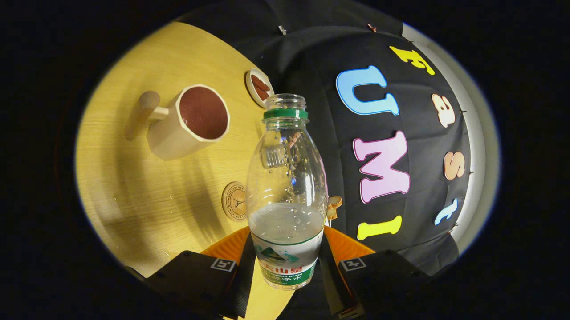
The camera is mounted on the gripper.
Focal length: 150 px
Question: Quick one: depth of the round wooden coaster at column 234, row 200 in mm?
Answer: 306

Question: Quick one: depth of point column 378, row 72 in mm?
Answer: 496

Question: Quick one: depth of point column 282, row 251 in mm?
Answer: 89

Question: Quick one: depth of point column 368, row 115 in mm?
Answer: 562

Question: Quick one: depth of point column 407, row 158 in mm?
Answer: 532

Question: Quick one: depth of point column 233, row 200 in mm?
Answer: 303

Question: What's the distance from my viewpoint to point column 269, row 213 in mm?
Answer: 93

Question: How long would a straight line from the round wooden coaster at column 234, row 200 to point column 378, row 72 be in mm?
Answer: 899

